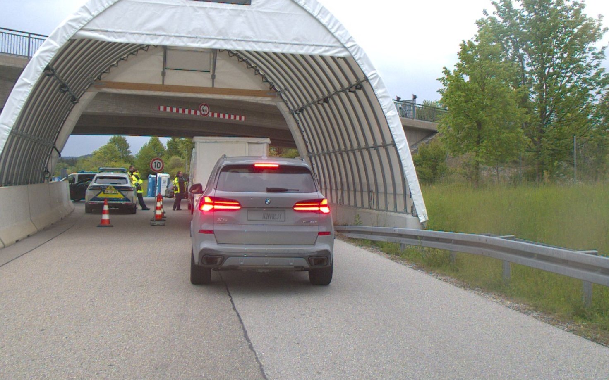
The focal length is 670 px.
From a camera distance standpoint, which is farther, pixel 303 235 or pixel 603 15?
pixel 603 15

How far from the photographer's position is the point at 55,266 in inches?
425

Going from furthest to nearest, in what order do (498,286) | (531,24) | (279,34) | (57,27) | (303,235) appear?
(531,24)
(279,34)
(57,27)
(498,286)
(303,235)

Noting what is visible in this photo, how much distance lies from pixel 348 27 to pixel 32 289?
10666mm

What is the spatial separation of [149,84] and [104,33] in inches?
394

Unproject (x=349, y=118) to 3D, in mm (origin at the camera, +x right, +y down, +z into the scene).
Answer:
(1389, -2110, 20571)

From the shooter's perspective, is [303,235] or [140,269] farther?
[140,269]

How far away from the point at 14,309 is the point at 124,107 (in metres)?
29.7

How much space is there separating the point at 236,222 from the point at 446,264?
488cm

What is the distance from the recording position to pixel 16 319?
695 cm

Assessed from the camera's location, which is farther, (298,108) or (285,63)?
(298,108)

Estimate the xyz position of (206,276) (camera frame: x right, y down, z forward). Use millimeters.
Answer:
(-1329, 1118, 9040)

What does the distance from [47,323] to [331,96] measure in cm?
1516

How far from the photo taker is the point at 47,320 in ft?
22.7

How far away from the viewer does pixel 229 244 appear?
28.0ft

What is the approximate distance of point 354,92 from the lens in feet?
63.5

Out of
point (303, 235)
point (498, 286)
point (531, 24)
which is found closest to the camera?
point (303, 235)

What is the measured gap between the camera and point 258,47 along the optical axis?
16.1m

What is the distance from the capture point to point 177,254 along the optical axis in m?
12.6

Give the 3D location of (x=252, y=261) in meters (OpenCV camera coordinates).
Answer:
(-0.65, 0.86, 8.44)

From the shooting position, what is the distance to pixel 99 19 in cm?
1523

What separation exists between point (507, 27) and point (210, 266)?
27511 mm

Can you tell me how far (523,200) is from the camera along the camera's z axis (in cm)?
1581
